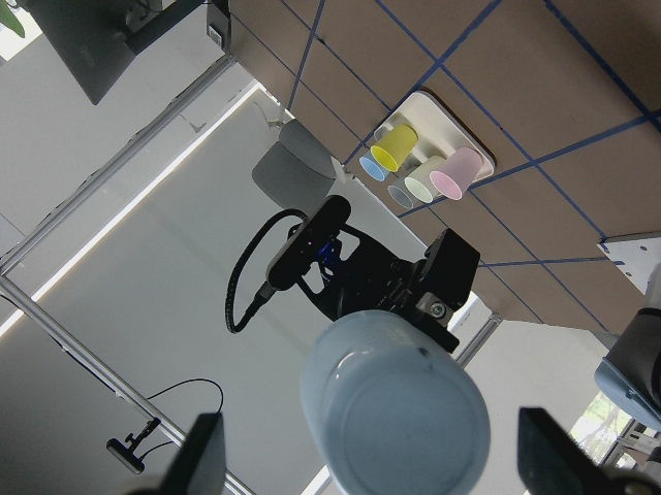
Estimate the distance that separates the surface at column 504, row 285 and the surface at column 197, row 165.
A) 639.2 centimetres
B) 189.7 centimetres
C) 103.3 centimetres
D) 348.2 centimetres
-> B) 189.7 centimetres
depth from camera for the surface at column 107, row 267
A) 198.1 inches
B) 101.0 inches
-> B) 101.0 inches
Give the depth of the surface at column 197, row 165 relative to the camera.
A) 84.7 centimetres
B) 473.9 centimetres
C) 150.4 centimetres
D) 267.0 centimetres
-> D) 267.0 centimetres
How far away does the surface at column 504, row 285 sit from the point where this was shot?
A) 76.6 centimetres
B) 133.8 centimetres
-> B) 133.8 centimetres
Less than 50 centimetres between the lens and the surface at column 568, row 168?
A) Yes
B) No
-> B) No
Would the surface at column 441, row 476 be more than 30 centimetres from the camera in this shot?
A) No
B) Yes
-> A) No
